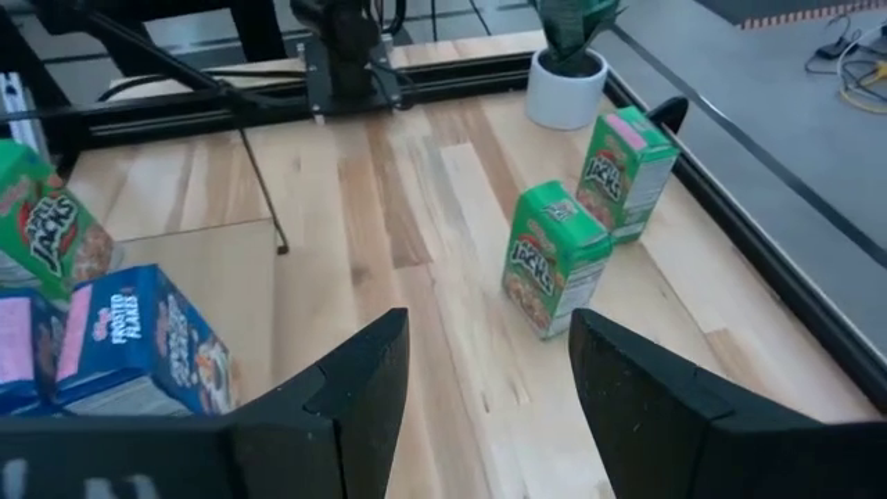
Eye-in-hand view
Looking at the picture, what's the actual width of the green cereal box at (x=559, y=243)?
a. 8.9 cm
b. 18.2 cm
a.

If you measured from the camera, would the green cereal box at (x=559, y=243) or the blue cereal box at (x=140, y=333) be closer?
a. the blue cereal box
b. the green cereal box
a.

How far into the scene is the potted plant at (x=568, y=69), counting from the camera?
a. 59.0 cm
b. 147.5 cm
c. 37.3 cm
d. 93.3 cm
a.

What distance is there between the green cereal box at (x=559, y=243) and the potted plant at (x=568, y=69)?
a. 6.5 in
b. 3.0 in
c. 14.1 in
c.

